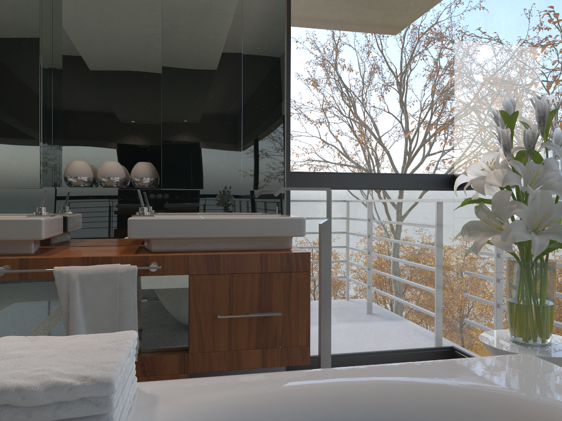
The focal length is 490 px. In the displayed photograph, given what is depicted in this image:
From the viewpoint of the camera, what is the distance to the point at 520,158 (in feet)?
5.02

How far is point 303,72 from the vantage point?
509cm

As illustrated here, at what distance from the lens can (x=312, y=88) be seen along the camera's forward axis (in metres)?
5.11

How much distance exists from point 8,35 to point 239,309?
5.33ft

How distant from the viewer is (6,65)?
2.22 meters

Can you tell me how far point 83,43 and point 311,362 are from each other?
6.71 ft

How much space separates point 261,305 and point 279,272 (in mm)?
155

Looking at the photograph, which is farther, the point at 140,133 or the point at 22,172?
the point at 140,133

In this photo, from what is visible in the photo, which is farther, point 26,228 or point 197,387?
point 26,228

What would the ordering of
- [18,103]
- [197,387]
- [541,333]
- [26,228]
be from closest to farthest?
[197,387] → [541,333] → [26,228] → [18,103]

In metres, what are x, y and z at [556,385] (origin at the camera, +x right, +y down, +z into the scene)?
(0.63, 0.41, 1.11)

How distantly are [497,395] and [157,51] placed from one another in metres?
2.27

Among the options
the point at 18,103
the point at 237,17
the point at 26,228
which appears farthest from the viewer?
the point at 237,17

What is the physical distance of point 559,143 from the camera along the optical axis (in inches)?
59.2

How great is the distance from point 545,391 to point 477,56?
15.0 feet

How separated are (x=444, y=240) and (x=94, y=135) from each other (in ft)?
13.0

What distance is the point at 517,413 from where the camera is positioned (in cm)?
101

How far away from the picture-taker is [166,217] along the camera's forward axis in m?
2.00

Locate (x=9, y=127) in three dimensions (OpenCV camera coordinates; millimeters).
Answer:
(-1240, -358, 2223)

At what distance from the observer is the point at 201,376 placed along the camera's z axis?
8.03 feet

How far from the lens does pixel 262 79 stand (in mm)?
2494

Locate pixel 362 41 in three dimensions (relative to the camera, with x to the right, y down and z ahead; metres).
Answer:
(0.86, -1.74, 5.16)

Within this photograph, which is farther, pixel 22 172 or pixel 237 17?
pixel 237 17
